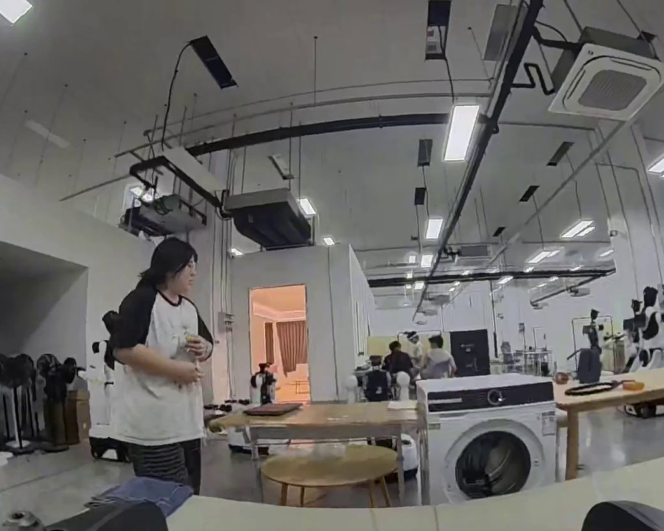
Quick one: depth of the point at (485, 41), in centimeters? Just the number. 449.5
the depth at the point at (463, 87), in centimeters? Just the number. 551.0
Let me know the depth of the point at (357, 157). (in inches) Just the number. 310.6
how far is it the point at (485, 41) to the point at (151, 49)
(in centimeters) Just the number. 480.8
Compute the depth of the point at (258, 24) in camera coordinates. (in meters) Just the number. 4.300
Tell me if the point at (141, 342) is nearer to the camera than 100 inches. yes
